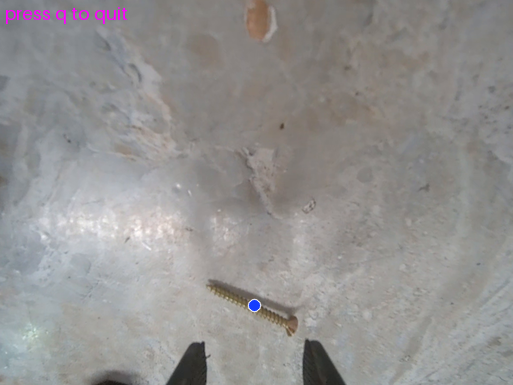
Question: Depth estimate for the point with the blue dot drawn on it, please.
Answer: About 4.6 in from the camera.

